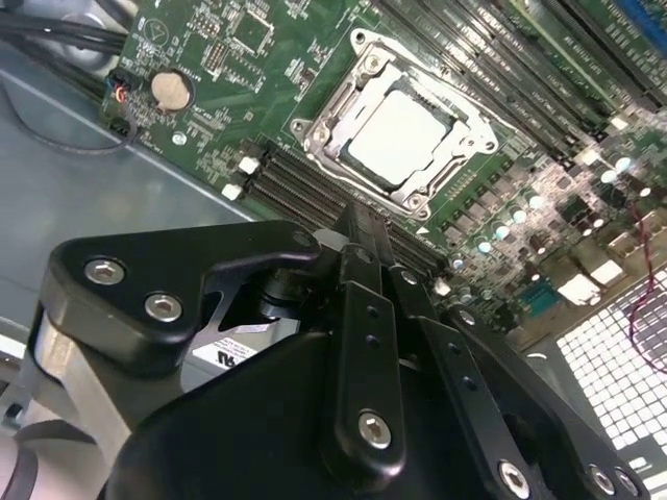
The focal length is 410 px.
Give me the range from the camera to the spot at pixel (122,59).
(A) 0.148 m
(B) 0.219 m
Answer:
(B) 0.219 m
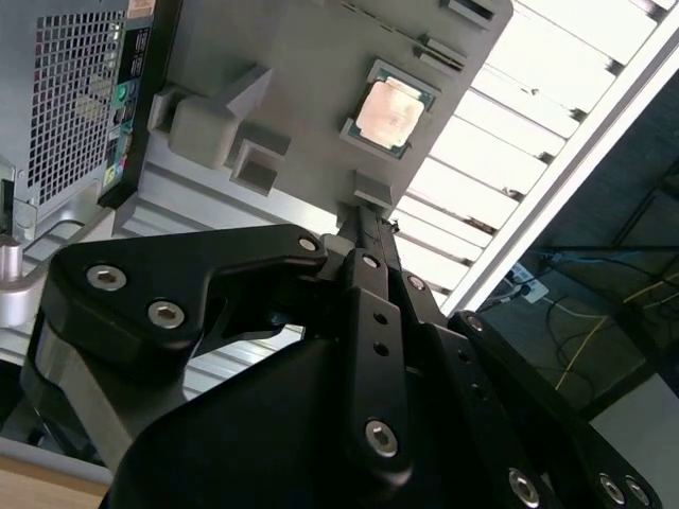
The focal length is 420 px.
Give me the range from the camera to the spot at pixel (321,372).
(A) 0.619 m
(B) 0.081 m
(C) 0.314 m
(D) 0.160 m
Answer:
(B) 0.081 m
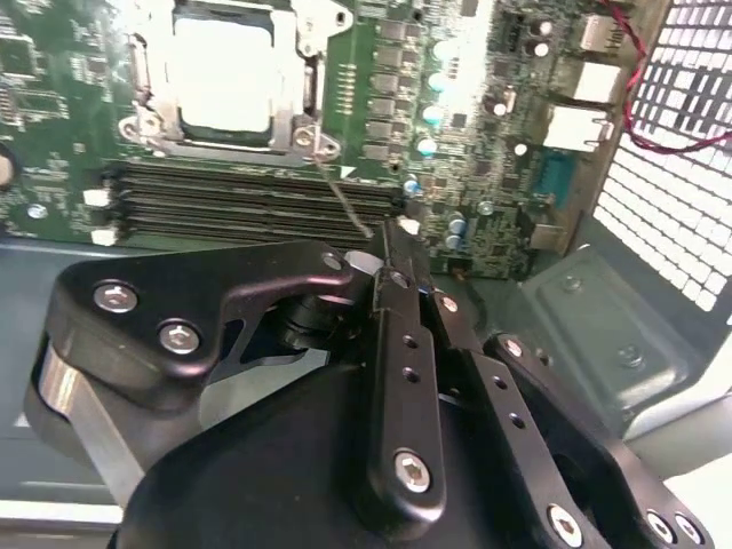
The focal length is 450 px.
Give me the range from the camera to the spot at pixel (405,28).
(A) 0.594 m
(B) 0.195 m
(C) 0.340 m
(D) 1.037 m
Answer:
(B) 0.195 m
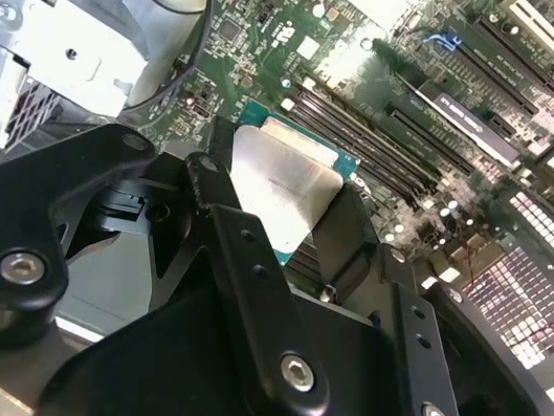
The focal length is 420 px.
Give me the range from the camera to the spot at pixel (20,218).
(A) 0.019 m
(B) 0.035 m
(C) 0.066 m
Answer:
(C) 0.066 m
